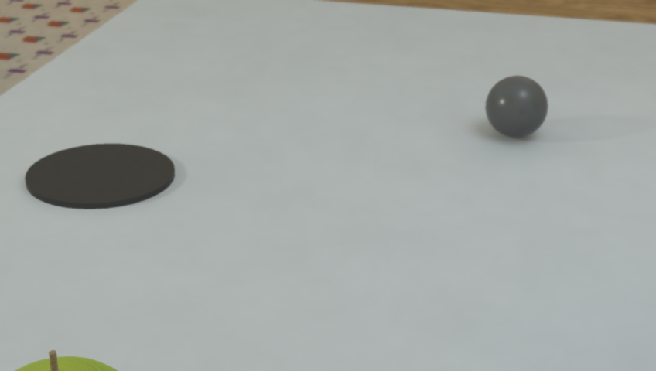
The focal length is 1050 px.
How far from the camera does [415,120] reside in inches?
29.67

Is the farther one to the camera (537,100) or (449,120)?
(449,120)

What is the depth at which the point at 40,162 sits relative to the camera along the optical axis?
0.663 meters

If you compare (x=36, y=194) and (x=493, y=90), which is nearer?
(x=36, y=194)

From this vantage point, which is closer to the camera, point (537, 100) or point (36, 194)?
point (36, 194)

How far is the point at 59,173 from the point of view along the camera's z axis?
648 mm

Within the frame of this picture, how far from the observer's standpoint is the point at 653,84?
0.835 metres

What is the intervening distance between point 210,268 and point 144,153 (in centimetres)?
15.4

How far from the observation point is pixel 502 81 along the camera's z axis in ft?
2.340

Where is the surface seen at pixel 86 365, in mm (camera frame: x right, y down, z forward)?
(-85, 63, 368)

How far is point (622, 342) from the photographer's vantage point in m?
0.494

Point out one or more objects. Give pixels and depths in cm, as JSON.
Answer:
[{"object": "coaster", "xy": [100, 176], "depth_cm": 64.5}, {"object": "ball", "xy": [516, 106], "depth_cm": 70.0}]

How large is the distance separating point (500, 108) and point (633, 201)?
11.6 centimetres

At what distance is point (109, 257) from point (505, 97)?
293 millimetres

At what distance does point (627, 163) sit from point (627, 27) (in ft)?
1.095

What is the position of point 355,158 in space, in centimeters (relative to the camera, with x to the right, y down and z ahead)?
(1.8, -1.8, 68.8)

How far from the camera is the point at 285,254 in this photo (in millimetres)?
567

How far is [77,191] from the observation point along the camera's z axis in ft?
2.052
